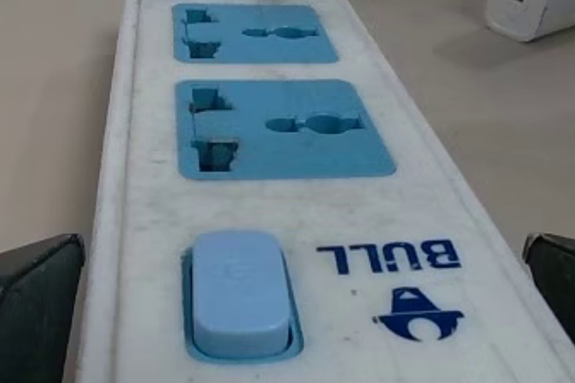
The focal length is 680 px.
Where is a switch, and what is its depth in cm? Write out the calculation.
Position in the image: (237, 265)
Edge pixels: (191, 295), (289, 295)
Size in pixels = 289 − 191 = 98 px
Actual size ≈ 1.1 cm
Depth = focal length × actual size / size in pixels = 680 × 1.1 / 98 = 7.6 cm
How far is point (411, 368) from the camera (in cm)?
7.3
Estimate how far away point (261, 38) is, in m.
0.149
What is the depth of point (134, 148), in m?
0.111
